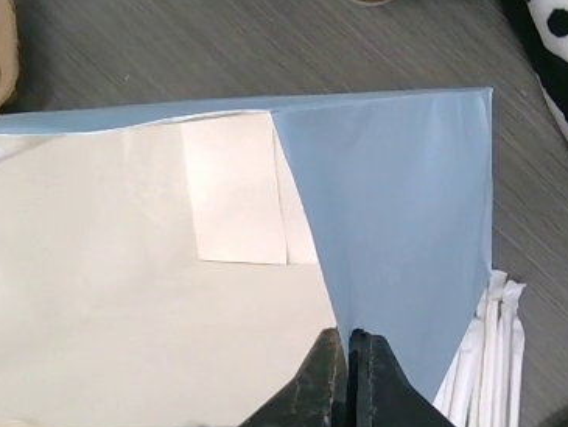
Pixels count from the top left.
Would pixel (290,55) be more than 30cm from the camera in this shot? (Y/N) Y
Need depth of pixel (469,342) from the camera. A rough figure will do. 42cm
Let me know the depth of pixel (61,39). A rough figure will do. 48cm
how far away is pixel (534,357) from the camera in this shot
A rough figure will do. 41cm
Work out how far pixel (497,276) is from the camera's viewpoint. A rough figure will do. 42cm
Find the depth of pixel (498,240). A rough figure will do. 43cm
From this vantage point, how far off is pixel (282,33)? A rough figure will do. 46cm
